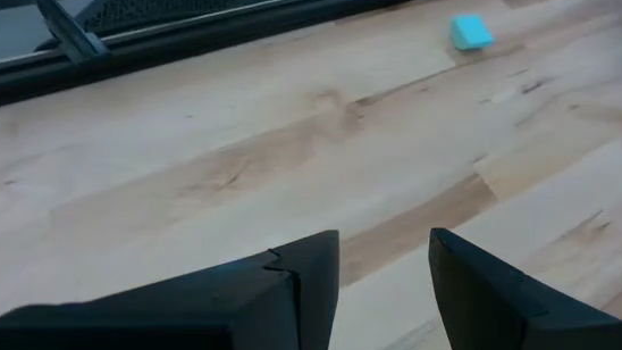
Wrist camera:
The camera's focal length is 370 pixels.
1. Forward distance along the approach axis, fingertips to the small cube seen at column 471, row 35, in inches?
Around 11 inches forward.
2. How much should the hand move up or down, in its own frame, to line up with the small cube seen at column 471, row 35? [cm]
In the gripper's frame, the vertical correction needed to align with the small cube seen at column 471, row 35 is 7 centimeters up.
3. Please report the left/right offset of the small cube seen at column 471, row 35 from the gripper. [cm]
10 centimeters right to line up with the small cube seen at column 471, row 35.
